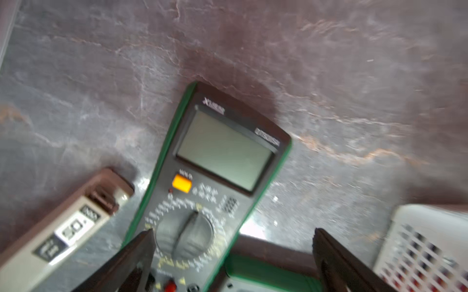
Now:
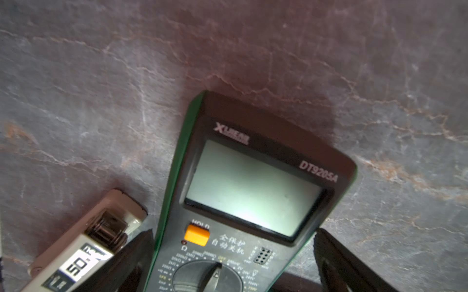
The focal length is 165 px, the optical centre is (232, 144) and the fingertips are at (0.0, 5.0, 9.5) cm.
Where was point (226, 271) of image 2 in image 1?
[201, 219]
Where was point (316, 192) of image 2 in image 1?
[267, 154]
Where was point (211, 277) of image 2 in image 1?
[187, 225]
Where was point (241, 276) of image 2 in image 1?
[213, 224]
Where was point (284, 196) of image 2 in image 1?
[245, 156]
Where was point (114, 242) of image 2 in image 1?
[109, 208]
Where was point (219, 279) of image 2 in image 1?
[195, 226]
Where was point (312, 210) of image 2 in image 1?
[265, 169]
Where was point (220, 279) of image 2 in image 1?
[195, 227]
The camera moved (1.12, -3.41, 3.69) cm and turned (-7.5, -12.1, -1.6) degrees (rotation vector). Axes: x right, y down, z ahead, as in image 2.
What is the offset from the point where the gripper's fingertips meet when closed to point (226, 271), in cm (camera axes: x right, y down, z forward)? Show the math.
Same point in image 1: (201, 219)
Lens distortion: small
Without the rotation = (201, 219) rotated by (7.5, 12.1, 1.6) degrees = (235, 193)
Shift in y = 193 − 271 = -78 px
Pixels from centre = 193 − 144 = 49 px
Depth = (focal length × move down − pixels from centre × move ahead) / shift = (165 × (-3.41) − 49 × 3.69) / (-78) = (-562.65 − 180.81) / (-78) = -743.46 / (-78) = 9.5 cm
Right of the camera ≈ -0.3 cm
Down from the camera ≈ 6.9 cm
From the fingertips = (right, down, depth) − fingertips = (-0.3, 6.9, 9.5) − (0.0, 5.0, 9.5) = (-0.3, 1.9, 0.0) cm
If I closed now, would that point be between the fingertips? maybe
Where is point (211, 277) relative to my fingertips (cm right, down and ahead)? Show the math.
Same point in image 1: (187, 225)
Lens distortion: small
Without the rotation = (187, 225) rotated by (7.5, 12.1, 1.6) degrees = (223, 197)
Shift in y = 197 − 277 = -80 px
Pixels from centre = 197 − 144 = 53 px
Depth = (focal length × move down − pixels from centre × move ahead) / shift = (165 × (-3.41) − 53 × 3.69) / (-80) = (-562.65 − 195.57) / (-80) = -758.22 / (-80) = 9.5 cm
Right of the camera ≈ -1.2 cm
Down from the camera ≈ 7.2 cm
From the fingertips = (right, down, depth) − fingertips = (-1.2, 7.2, 9.5) − (0.0, 5.0, 9.5) = (-1.2, 2.2, 0.0) cm
If I closed now, would that point be between the fingertips? no
